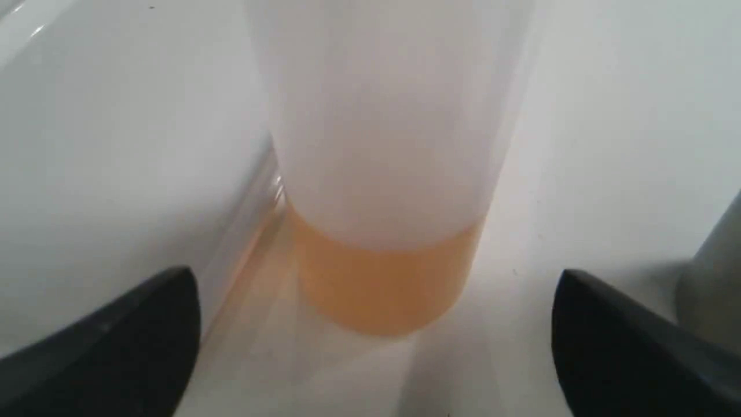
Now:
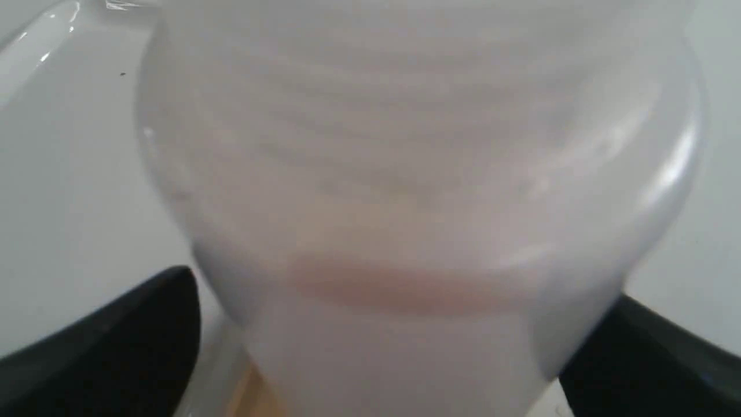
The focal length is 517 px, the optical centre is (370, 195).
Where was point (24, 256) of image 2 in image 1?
[69, 145]
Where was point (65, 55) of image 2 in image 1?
out of view
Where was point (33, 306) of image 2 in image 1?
[78, 182]
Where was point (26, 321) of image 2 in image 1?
[72, 192]
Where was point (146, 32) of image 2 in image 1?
out of view
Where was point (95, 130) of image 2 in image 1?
[129, 52]
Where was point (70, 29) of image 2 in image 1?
out of view
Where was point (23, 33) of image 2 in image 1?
out of view
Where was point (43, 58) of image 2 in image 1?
out of view
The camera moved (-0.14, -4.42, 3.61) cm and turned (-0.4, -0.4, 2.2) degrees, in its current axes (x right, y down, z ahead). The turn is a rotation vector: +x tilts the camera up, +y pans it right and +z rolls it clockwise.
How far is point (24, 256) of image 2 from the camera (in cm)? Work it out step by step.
Same point in image 1: (69, 145)
Lens distortion: small
With the camera's turn undone = (69, 145) rotated by (0.4, 0.4, -2.2) degrees = (72, 153)
Parallax in y = 153 − 256 = -103 px
Pixels from centre = 153 − 195 = -42 px
Depth = (focal length × move down − pixels from centre × move ahead) ÷ parallax = (517 × (-4.42) − (-42) × 3.61) ÷ (-103) = (-2285.14 − (-151.62)) ÷ (-103) = -2133.52 ÷ (-103) = 20.7 cm
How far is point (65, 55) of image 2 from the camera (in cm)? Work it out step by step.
Same point in image 1: out of view, so can't triangulate
Depth ≈ 28.2 cm
